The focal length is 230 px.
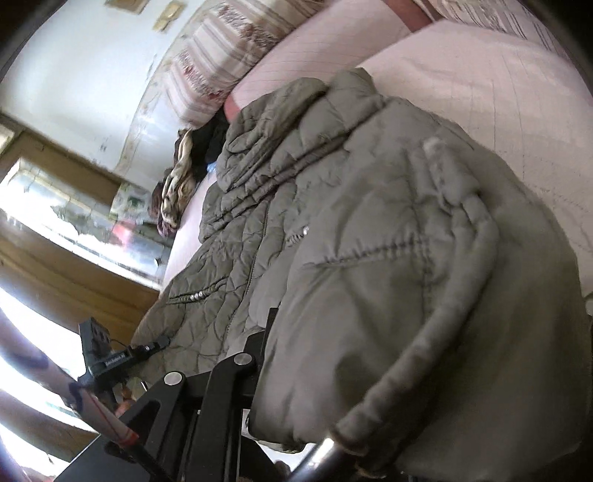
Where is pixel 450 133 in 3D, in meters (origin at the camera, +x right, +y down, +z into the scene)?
(0.128, -0.099, 0.133)

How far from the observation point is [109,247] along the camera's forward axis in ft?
3.299

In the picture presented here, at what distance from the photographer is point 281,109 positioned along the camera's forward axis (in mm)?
301

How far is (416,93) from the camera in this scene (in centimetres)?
25.8

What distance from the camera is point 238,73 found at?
0.605 metres

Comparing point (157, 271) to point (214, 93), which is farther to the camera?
point (157, 271)

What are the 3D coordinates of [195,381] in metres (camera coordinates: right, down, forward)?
(-0.036, 0.047, 0.069)

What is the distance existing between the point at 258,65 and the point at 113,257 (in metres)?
1.213

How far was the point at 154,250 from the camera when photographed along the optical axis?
122.6 centimetres

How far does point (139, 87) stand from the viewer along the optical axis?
28.44 inches

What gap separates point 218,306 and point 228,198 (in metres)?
0.195

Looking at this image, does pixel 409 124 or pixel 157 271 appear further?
pixel 157 271

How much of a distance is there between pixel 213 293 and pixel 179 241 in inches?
27.20

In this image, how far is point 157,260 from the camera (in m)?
1.221

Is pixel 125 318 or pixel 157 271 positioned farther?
pixel 157 271

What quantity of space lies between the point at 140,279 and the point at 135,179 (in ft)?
2.215

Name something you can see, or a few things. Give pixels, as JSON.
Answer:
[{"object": "jacket", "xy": [370, 222]}]

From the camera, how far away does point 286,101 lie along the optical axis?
301mm
